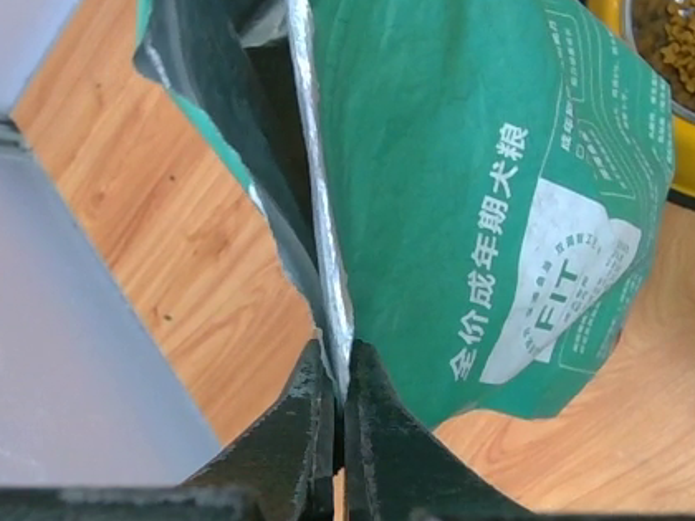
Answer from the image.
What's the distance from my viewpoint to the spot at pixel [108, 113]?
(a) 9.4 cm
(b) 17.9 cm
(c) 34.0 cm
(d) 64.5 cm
d
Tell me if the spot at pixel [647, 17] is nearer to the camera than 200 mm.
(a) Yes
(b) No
b
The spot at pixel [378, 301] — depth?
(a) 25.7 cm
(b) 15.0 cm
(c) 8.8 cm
b
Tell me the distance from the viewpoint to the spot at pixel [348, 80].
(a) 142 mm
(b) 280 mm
a
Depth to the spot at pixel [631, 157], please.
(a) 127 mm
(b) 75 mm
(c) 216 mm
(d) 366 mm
c
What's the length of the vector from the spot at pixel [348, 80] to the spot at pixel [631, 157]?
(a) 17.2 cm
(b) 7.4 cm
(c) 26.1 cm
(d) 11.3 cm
d
